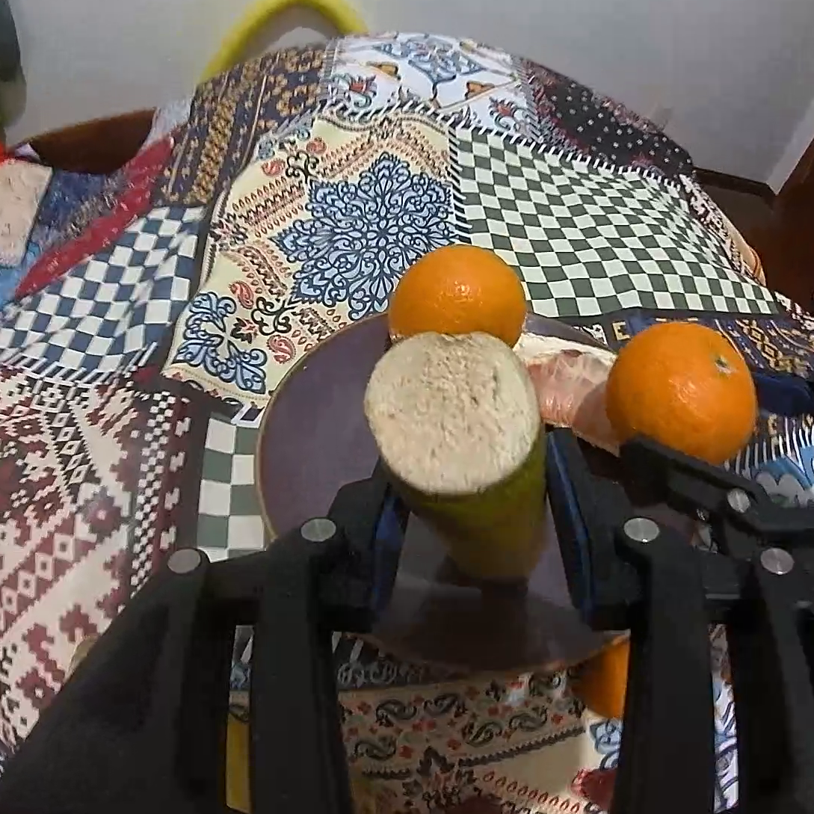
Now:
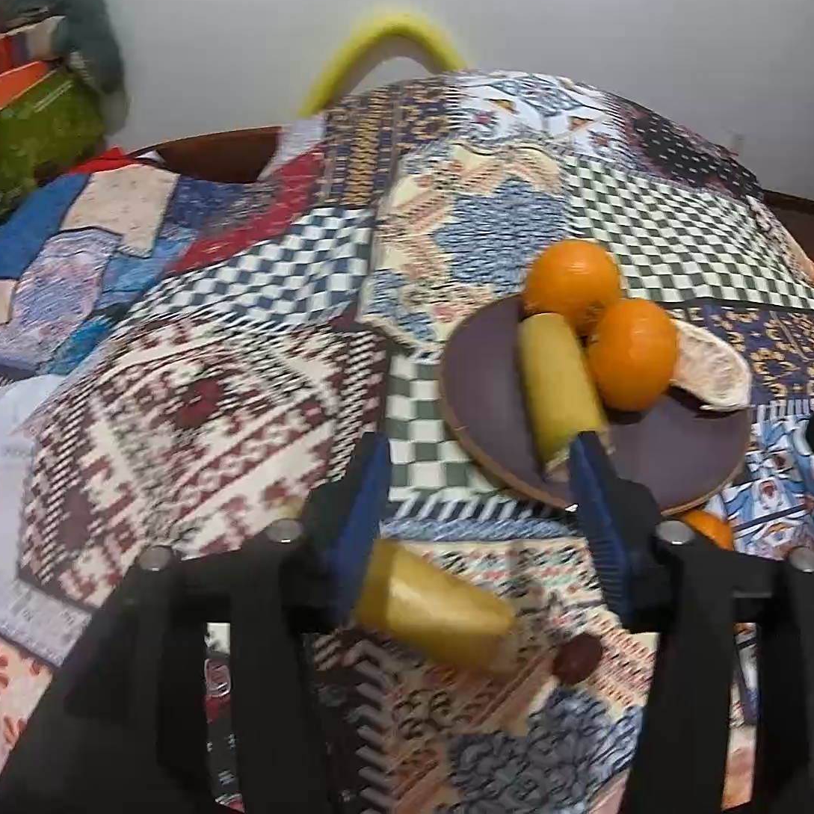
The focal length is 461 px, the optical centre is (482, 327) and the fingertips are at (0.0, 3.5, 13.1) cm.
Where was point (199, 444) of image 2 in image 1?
out of view
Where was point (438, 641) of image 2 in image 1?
out of view
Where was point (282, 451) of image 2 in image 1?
[75, 568]
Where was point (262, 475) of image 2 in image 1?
[58, 598]
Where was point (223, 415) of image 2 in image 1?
[13, 516]
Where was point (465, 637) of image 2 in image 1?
out of view
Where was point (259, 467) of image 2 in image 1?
[53, 589]
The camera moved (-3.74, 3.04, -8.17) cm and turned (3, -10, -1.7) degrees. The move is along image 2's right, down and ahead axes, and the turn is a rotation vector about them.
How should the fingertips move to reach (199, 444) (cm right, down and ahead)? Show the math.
Same point in image 1: out of view, so can't triangulate
Depth by eye ~ 19.3 cm
Right of the camera ~ -14.2 cm
Down from the camera ~ 5.8 cm
From the fingertips = (right, down, depth) - fingertips = (-14.2, 5.8, 19.3) - (0.0, 3.5, 13.1) = (-14.2, 2.3, 6.2) cm
Would the fingertips close on that exact spot? no
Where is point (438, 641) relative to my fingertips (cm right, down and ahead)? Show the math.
Same point in image 1: out of view, so can't triangulate
Depth by eye ~ 14.3 cm
Right of the camera ~ -1.7 cm
Down from the camera ~ 11.8 cm
From the fingertips = (right, down, depth) - fingertips = (-1.7, 11.8, 14.3) - (0.0, 3.5, 13.1) = (-1.7, 8.3, 1.2) cm
Would the fingertips close on that exact spot? no
